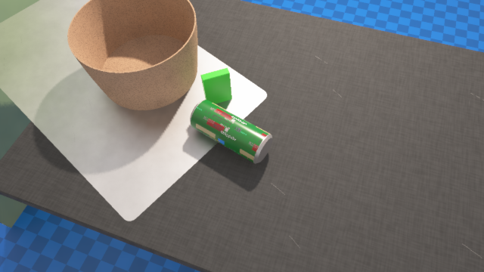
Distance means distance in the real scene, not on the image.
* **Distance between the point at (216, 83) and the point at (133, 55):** 8.4 inches
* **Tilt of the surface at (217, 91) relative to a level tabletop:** 90°
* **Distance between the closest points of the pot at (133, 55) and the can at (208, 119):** 2.2 inches
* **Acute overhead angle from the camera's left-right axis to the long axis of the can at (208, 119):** 34°
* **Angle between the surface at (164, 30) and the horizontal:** 81°
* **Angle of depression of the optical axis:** 59°
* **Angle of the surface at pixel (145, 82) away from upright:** 6°
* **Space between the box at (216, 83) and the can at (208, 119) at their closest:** 0.5 inches
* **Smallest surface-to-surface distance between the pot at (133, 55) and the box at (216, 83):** 1.2 inches
